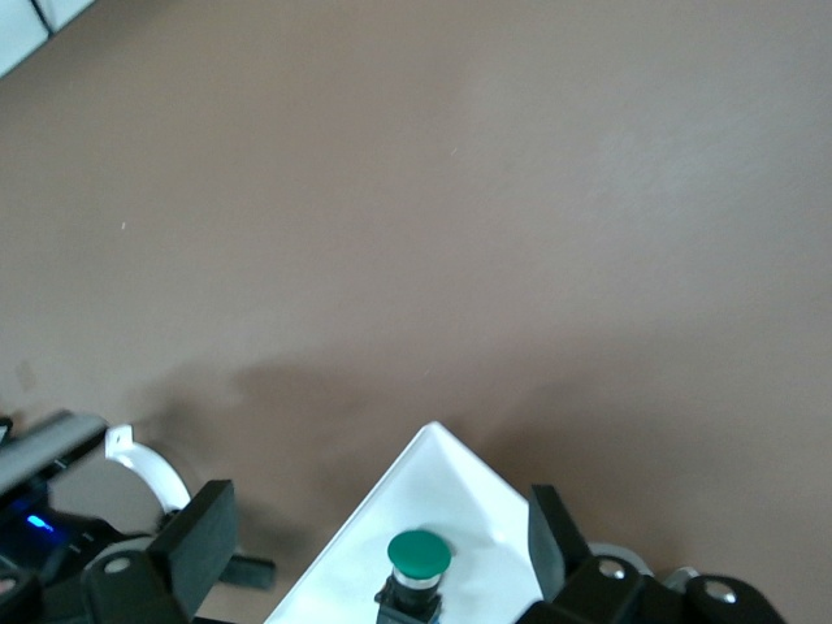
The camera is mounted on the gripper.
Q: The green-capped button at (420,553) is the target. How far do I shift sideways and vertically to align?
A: 1.3 centimetres right, then 10.5 centimetres down
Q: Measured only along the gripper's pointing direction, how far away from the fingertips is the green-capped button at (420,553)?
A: around 13.5 centimetres
